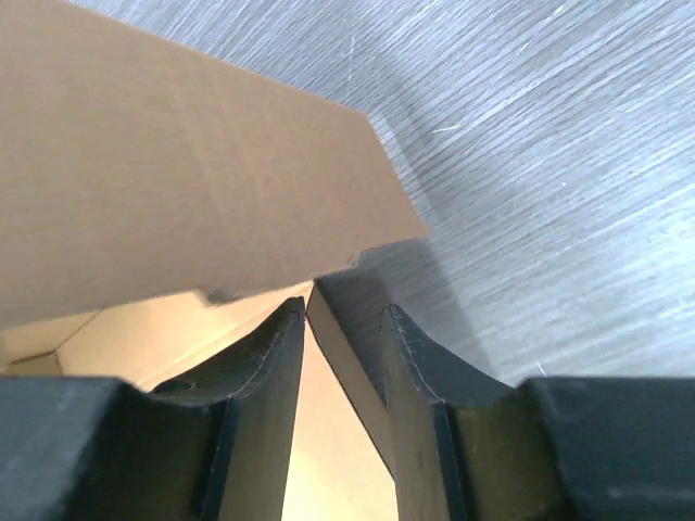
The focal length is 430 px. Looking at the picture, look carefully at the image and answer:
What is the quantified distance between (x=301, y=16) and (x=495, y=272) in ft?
0.510

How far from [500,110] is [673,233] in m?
0.081

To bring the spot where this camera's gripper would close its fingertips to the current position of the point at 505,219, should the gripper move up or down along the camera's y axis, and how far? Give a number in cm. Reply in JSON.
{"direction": "up", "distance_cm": 3.5}

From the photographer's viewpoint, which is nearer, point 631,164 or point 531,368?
point 631,164

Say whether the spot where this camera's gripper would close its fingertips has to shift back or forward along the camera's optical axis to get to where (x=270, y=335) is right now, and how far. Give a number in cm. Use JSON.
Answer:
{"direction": "back", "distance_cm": 4.2}

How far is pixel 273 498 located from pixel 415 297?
0.125m

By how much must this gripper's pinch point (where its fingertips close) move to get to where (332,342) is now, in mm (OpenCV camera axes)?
(-5, 23, 60)

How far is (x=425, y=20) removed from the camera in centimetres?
18.5

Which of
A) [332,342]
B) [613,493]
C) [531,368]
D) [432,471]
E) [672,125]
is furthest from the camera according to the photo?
[332,342]

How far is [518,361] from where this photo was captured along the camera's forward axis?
0.187 metres

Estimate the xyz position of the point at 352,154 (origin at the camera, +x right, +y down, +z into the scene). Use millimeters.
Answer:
(1, -39, 159)

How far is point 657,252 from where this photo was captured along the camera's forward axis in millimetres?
161

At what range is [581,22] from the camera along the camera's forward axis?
0.528 feet

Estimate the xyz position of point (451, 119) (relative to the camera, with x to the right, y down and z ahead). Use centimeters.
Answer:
(4.5, -6.1, 18.6)

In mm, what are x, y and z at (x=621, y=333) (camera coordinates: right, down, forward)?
(109, 30, 169)

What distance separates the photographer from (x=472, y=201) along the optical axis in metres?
0.187

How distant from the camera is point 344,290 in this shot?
219 mm

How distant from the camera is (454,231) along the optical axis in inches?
7.55

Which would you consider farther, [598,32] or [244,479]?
[598,32]

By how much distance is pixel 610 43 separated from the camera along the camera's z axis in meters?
0.158

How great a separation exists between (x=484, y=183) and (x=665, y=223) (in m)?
0.068

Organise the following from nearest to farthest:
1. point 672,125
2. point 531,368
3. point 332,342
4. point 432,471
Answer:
point 432,471 → point 672,125 → point 531,368 → point 332,342

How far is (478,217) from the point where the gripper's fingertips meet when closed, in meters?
0.079

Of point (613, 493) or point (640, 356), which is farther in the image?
point (640, 356)

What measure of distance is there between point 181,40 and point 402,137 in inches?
5.75

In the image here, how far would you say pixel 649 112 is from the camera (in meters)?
0.156

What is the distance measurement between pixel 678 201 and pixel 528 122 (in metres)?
0.062
